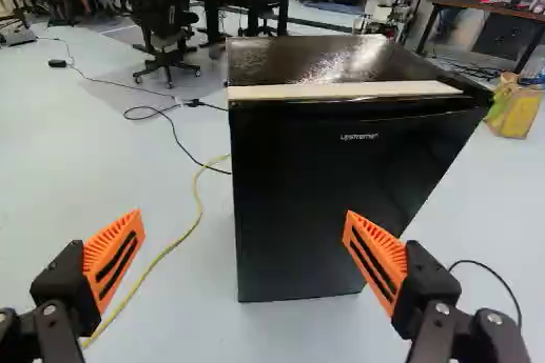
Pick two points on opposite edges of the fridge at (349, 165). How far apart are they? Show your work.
Real size ≈ 45.2 cm
Edges: (233, 171), (455, 160)
Size in pixels = √((455 - 233)² + (171 - 160)²) = 222 px
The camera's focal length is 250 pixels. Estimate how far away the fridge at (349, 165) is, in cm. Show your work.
Depth = focal length · real size / size in pixels = 250 · 45.2 / 222 = 50.9 cm
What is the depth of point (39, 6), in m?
4.998
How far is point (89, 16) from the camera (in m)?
4.843
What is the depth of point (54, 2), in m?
4.430
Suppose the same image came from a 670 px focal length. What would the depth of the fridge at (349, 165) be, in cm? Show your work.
Depth = focal length · real size / size in pixels = 670 · 45.2 / 222 = 136.4 cm
